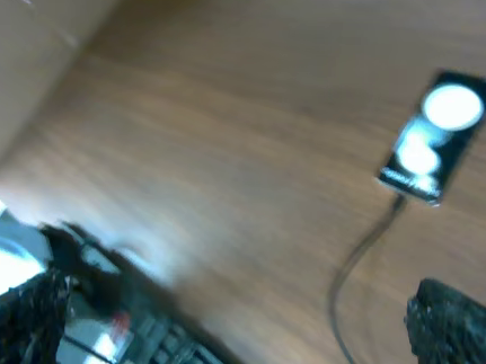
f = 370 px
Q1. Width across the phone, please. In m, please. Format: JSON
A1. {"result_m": 0.069}

